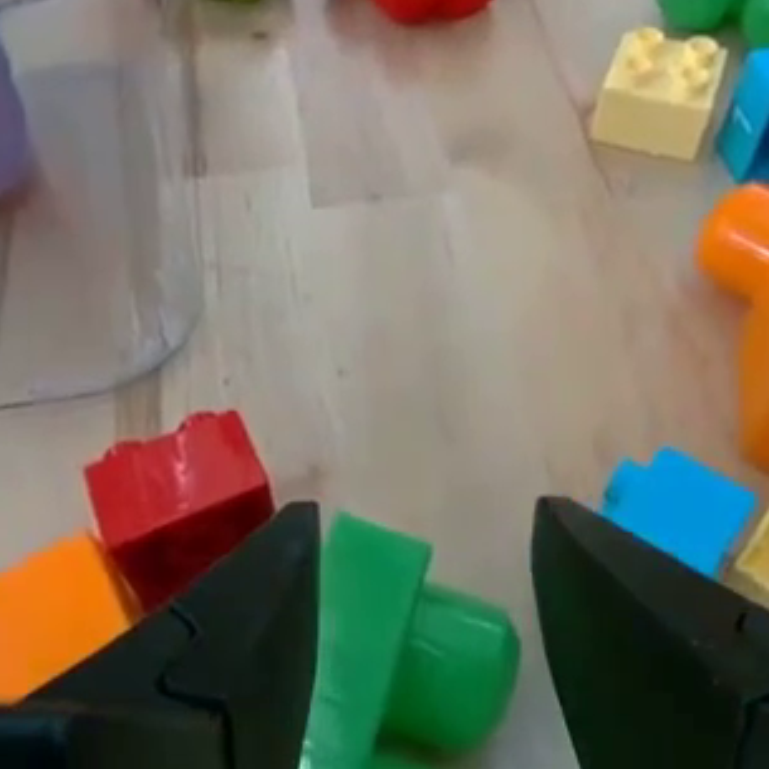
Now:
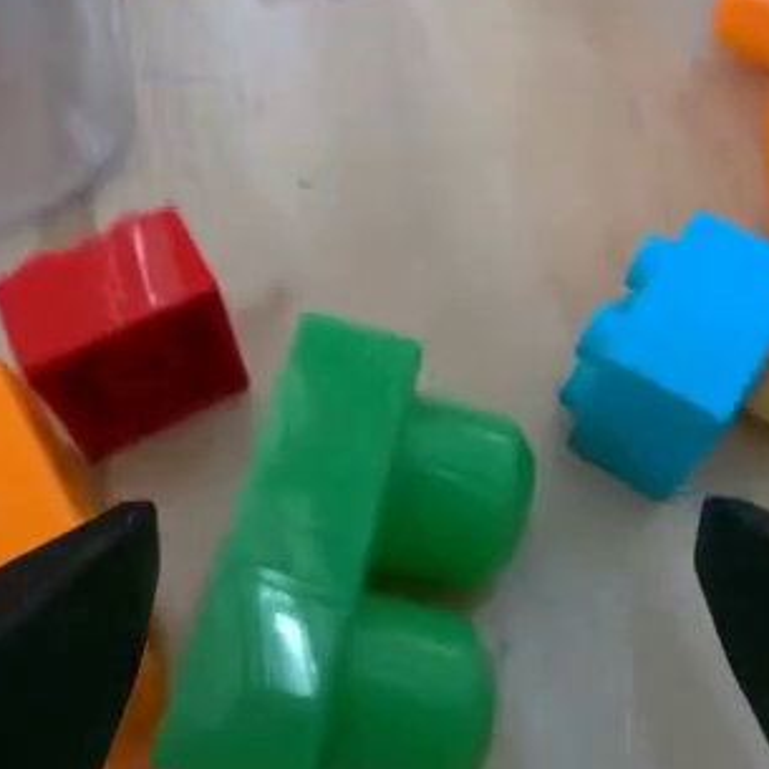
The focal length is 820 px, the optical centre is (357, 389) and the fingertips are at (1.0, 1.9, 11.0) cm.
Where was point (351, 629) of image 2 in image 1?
out of view
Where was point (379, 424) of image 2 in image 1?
[393, 613]
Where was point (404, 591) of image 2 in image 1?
[411, 757]
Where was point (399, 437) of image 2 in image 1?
[409, 623]
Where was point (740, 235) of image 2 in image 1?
[696, 468]
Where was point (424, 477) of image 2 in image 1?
[429, 659]
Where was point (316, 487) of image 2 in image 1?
[340, 664]
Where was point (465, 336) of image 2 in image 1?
[471, 523]
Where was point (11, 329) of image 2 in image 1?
[98, 509]
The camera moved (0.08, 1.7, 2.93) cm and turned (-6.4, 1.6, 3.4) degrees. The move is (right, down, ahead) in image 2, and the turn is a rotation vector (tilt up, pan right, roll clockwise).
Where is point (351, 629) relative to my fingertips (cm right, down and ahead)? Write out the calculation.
Same point in image 1: out of view, so can't triangulate
Depth by eye ≈ 10.0 cm
Right of the camera = (x - centre x) × depth / focal length = (351 - 357) × 10.0 / 820 = -0.1 cm
Down from the camera = (y - centre y) × depth / focal length = (629 - 389) × 10.0 / 820 = 2.9 cm
From the fingertips = (right, down, depth) - fingertips = (-0.1, 2.9, 10.0) - (1.0, 1.9, 11.0) = (-1.1, 1.0, -1.0) cm
Between the fingers? yes
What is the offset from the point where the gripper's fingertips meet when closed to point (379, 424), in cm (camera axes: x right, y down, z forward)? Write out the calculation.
Same point in image 1: (393, 613)
Lens distortion: small
With the camera's turn undone = (393, 613) rotated by (6.4, -1.6, -3.4) degrees = (380, 515)
Shift in y = 515 - 424 = 91 px
Pixels from centre = 515 - 389 = 126 px
Depth = (focal length × move down - pixels from centre × move ahead) / shift = (820 × 1.7 - 126 × 2.93) / 91 = (1394 - 369.18) / 91 = 1024.82 / 91 = 11.3 cm
Right of the camera = (x - centre x) × depth / focal length = (379 - 357) × 11.3 / 820 = 0.3 cm
Down from the camera = (y - centre y) × depth / focal length = (424 - 389) × 11.3 / 820 = 0.5 cm
From the fingertips = (right, down, depth) - fingertips = (0.3, 0.5, 11.3) - (1.0, 1.9, 11.0) = (-0.7, -1.4, 0.3) cm
Between the fingers? maybe
